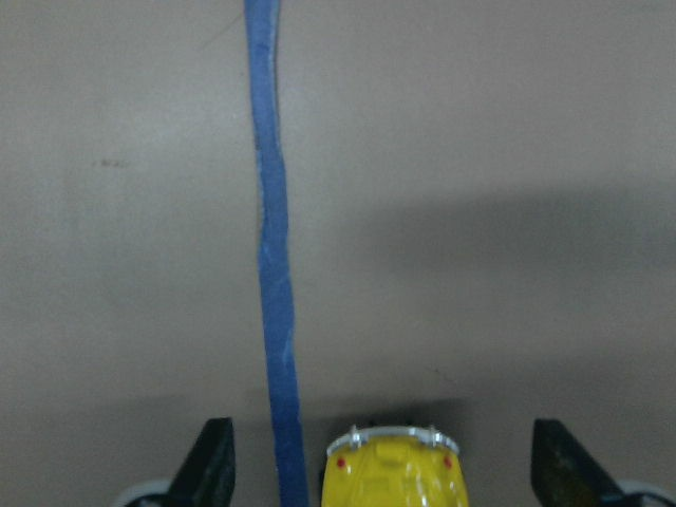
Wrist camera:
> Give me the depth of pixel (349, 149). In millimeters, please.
I'd estimate 162 mm.
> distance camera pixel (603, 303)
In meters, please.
0.163 m from the camera.
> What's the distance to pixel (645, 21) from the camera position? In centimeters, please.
About 15.3 cm.
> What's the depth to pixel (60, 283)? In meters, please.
I'd say 0.172 m.
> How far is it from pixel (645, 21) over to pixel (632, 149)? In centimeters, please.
Best guess: 4.0 cm.
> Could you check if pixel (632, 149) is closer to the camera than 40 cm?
yep
